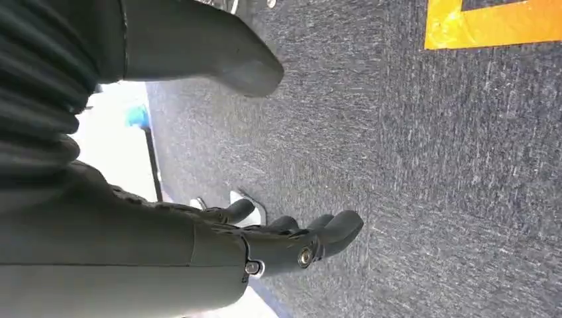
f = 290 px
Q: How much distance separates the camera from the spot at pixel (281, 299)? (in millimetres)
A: about 1317 millimetres
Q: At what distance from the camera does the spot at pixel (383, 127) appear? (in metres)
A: about 0.696 metres
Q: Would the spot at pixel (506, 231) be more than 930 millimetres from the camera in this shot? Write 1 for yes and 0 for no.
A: 0
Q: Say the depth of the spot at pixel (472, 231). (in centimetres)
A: about 57.3 centimetres
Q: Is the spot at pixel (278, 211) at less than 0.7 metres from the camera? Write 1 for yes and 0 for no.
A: 0
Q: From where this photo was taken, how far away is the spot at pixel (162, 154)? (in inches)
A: about 108.5 inches
